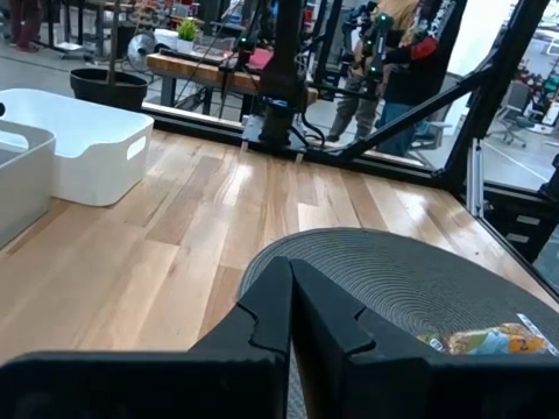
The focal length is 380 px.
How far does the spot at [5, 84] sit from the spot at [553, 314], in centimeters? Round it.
367 cm or so.
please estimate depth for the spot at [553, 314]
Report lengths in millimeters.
Roughly 415 mm.
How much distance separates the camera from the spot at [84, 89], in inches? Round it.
Roughly 22 in from the viewpoint.
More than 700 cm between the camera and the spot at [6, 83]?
No.
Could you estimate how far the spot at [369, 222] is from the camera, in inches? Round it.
22 in or so.
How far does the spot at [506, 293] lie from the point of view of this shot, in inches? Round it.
It's about 17 in away.
